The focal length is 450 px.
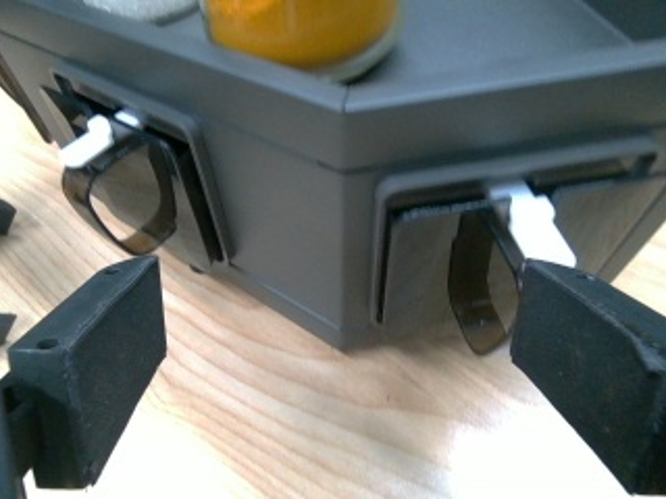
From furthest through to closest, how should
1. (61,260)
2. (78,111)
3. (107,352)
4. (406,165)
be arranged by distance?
(61,260)
(78,111)
(406,165)
(107,352)

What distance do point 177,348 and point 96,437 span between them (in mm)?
166

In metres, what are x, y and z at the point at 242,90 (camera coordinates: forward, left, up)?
(0.122, 0.025, 0.043)

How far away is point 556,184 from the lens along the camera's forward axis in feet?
0.446

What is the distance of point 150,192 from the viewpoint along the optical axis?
0.177m

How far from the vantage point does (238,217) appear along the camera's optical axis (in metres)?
0.173

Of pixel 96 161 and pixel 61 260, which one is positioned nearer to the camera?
pixel 96 161

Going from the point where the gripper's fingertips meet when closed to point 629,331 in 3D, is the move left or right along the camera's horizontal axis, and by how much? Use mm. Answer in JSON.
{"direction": "right", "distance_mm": 44}

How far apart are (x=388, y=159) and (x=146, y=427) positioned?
16.7 cm

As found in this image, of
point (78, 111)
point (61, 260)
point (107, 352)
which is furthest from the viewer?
point (61, 260)

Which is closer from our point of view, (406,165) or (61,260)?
(406,165)

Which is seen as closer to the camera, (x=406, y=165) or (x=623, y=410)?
(x=623, y=410)

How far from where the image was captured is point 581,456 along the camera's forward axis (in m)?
0.198

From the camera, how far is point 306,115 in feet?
0.374

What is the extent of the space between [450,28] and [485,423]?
166 millimetres

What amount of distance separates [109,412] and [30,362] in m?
0.018

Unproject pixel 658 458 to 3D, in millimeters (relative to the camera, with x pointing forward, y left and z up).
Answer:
(69, -47, -30)

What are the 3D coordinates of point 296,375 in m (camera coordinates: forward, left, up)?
(0.220, 0.018, -0.061)

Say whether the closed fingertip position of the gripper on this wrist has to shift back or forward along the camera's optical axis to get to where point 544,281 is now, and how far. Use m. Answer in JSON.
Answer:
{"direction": "back", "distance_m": 0.023}

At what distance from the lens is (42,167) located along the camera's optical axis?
309 mm

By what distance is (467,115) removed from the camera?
4.50 inches

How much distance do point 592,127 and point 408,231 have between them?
55 millimetres

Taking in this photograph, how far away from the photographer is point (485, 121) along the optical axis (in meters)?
0.117

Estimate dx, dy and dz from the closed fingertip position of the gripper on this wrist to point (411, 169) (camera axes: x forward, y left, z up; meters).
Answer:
(0.012, -0.021, 0.028)

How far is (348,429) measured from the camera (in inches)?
8.02

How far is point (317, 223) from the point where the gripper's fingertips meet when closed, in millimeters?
35

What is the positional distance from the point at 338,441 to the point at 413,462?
0.033 meters
